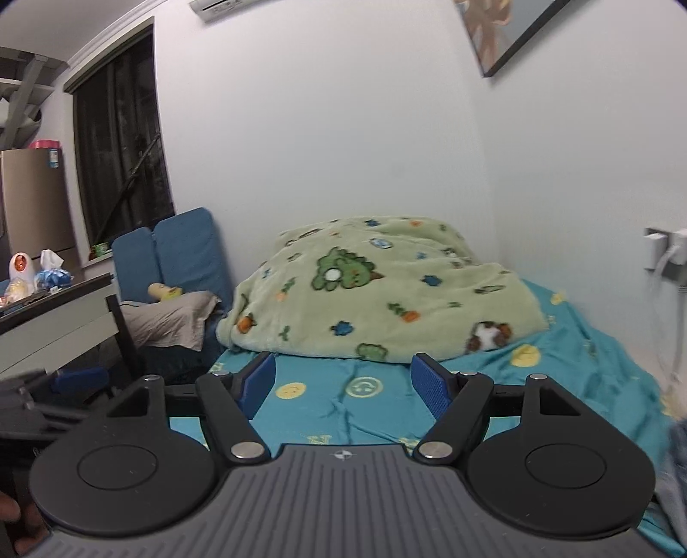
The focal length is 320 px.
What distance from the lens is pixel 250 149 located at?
1.302 meters

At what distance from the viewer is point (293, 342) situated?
0.784 meters

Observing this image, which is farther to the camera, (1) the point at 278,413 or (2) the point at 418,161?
(2) the point at 418,161

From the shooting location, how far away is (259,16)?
112.6 centimetres

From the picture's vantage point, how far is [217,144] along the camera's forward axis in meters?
1.308

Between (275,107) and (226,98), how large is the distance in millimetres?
257

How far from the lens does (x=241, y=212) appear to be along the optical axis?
1374mm

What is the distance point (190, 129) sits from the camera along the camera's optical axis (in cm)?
130.1

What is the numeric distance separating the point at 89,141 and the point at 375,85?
180.4cm

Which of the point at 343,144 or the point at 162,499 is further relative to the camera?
the point at 343,144

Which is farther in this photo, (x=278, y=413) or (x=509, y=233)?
(x=509, y=233)

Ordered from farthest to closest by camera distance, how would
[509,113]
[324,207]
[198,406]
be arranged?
[324,207] → [509,113] → [198,406]

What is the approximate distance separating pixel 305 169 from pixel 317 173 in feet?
0.193

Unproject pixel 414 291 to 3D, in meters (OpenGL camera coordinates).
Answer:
(0.177, -0.032, -0.801)

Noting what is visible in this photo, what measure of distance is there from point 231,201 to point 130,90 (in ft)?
3.638

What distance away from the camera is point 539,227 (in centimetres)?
86.1

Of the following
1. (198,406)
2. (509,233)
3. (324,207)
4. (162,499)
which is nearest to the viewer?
(162,499)

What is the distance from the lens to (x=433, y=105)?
1177 mm

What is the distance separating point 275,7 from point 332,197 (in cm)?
103.2

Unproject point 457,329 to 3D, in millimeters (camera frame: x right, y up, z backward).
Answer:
(242, -107, -653)

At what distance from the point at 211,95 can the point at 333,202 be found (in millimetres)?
806

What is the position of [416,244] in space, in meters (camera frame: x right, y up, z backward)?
(0.235, 0.111, -1.026)

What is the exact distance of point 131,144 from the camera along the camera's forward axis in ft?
4.752
